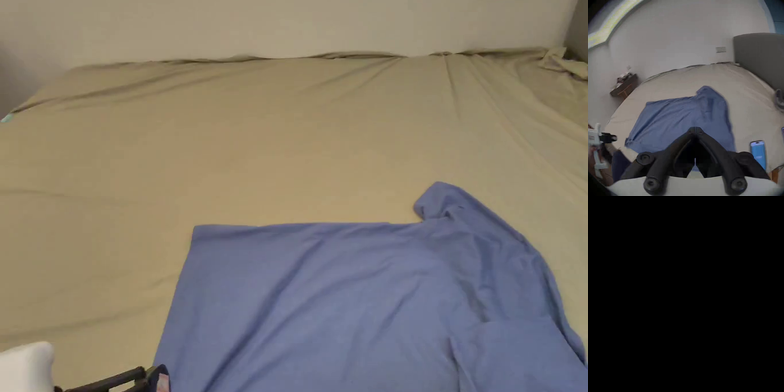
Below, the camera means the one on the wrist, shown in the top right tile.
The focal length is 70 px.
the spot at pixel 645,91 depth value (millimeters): 904
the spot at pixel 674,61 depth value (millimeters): 1284
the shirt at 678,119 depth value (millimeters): 410
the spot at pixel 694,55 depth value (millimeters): 1158
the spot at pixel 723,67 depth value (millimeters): 968
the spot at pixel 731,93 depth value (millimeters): 455
